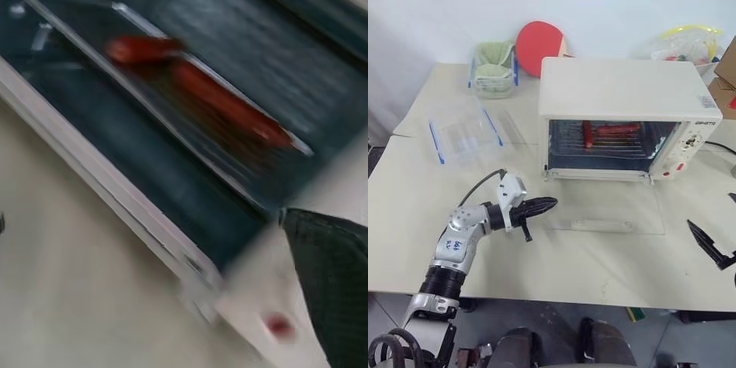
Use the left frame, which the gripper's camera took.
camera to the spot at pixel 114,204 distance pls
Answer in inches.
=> 10.0 inches.
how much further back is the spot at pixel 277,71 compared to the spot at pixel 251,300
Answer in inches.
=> 6.2 inches.
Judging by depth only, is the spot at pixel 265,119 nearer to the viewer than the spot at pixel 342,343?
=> No.
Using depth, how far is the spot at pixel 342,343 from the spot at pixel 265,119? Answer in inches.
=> 9.5 inches.
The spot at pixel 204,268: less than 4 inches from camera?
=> No.
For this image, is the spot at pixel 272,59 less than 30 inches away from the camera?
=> Yes.
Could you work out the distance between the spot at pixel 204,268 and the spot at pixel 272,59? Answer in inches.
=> 9.2 inches.
